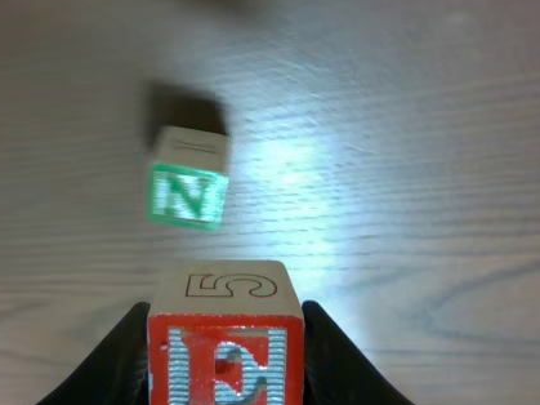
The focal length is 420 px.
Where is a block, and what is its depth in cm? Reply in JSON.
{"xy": [224, 324], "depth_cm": 7.4}
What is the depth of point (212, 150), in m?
0.172
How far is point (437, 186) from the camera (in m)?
0.190
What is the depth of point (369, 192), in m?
0.195
